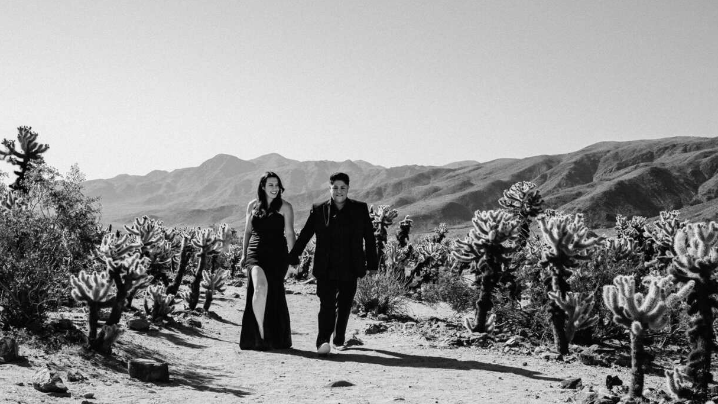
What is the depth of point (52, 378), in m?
5.422
